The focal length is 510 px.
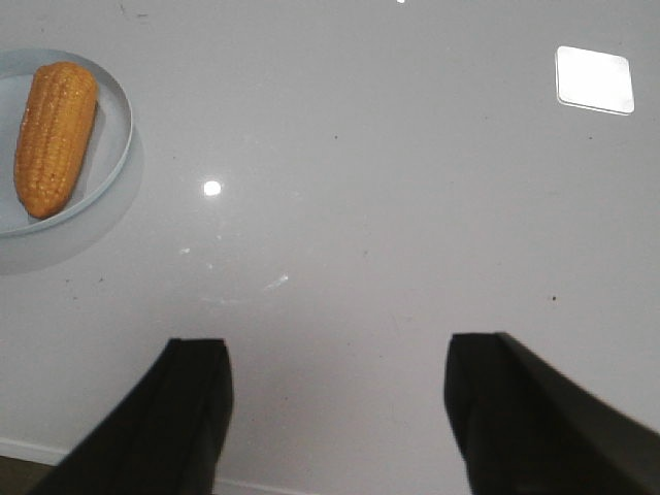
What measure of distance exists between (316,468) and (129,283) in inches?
7.33

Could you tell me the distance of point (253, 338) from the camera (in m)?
0.36

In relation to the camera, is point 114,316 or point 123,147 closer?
point 114,316

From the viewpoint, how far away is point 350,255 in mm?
401

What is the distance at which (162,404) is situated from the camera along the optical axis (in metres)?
0.09

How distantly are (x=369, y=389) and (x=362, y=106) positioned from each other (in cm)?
25.5

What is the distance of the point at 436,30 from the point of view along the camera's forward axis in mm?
526

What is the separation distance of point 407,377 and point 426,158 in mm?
194

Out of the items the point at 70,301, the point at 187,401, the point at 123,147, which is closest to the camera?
the point at 187,401

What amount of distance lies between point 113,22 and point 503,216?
40.8cm

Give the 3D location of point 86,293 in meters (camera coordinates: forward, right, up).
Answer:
(0.371, -0.174, -0.042)

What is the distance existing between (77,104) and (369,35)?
282mm

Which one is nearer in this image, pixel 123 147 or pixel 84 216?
pixel 84 216

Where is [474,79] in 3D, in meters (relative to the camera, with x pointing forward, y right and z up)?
(0.499, 0.145, 0.152)

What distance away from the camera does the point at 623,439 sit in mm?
73

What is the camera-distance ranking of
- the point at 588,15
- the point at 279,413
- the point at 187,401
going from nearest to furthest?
1. the point at 187,401
2. the point at 279,413
3. the point at 588,15

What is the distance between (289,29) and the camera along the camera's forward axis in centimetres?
51.1

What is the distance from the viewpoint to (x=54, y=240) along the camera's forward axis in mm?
387

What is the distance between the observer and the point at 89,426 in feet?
1.09

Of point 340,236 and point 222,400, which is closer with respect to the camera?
point 222,400

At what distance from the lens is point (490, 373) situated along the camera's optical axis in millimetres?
97

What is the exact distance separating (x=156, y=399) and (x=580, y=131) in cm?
49.0

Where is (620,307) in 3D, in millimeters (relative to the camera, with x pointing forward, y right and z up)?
(399, 229, -56)
